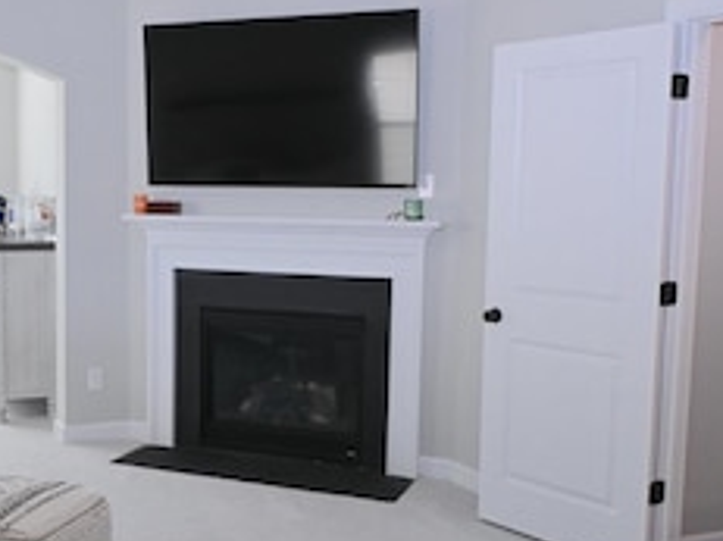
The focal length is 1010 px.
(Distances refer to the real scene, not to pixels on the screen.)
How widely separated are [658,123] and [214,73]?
2132mm

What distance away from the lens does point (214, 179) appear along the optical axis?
4909 mm

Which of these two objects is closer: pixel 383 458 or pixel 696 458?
pixel 696 458

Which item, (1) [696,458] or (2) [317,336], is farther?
(2) [317,336]

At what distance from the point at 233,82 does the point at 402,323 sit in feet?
4.57

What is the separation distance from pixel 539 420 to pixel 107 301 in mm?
2333

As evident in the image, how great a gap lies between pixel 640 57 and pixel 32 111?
426 centimetres

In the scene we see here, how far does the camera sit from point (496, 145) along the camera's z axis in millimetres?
4186

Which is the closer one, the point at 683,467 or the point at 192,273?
the point at 683,467

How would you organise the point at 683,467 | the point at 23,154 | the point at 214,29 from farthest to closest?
the point at 23,154 → the point at 214,29 → the point at 683,467

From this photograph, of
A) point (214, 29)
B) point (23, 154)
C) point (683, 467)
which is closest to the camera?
point (683, 467)

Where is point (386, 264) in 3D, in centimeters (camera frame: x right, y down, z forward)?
(10, -3, 473)

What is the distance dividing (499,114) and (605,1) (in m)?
0.56

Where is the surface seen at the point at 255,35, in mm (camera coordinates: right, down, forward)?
(-516, -1102, 4760)

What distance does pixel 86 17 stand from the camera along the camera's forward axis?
4977mm

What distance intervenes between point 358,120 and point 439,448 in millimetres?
1572

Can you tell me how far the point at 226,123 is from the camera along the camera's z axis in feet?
15.9

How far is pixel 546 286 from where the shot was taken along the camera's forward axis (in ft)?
13.2

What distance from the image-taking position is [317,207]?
4.88 metres

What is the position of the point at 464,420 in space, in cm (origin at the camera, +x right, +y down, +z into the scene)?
(45, 68, 468)

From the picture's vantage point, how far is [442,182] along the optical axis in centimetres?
471

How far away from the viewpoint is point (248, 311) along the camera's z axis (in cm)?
496

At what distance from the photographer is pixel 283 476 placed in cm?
465
